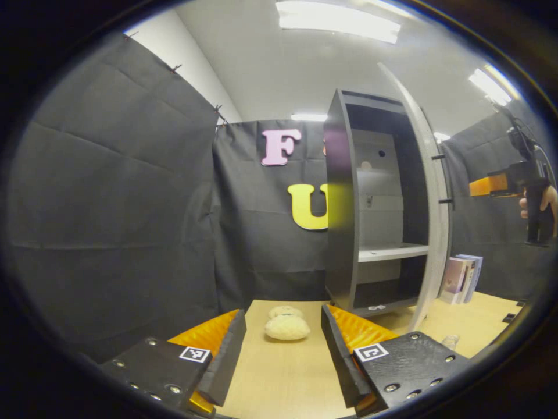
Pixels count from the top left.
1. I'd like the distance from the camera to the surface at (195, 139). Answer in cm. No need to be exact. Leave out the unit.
100
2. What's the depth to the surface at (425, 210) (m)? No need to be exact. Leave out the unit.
0.58
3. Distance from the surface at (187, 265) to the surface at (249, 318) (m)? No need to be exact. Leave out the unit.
0.44
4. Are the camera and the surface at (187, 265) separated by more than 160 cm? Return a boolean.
false
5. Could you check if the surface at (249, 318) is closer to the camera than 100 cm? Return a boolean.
true
